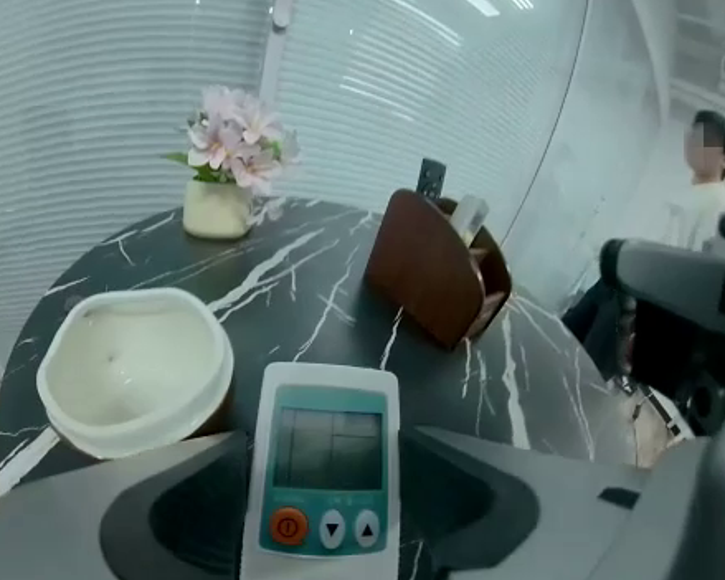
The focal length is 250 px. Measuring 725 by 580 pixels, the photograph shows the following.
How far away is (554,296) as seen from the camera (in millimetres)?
1574

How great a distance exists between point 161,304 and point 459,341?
0.867ft

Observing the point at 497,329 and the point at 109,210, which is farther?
the point at 109,210

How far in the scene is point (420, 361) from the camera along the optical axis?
0.236 metres

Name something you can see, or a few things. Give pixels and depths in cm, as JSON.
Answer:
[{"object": "white remote control", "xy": [326, 466], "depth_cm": 7.3}, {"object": "white bowl", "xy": [136, 369], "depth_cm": 11.3}]

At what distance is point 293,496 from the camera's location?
65 mm

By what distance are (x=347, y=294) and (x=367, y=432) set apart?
0.707ft

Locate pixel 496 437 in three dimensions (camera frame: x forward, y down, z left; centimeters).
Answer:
(18.3, 12.2, -11.8)

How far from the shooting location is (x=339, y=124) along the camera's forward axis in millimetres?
565

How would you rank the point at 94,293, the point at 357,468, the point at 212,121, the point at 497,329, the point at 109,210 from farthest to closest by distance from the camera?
the point at 109,210 → the point at 497,329 → the point at 212,121 → the point at 94,293 → the point at 357,468

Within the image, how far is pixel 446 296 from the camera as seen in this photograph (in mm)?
260

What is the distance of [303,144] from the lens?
0.557 meters

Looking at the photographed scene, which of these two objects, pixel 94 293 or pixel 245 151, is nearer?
pixel 94 293

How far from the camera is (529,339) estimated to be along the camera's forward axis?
1.125ft

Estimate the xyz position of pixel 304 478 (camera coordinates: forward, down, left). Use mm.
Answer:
(70, 64, 18)

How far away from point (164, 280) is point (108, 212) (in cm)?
43.9

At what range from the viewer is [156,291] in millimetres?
113

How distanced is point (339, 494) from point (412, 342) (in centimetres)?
19.5
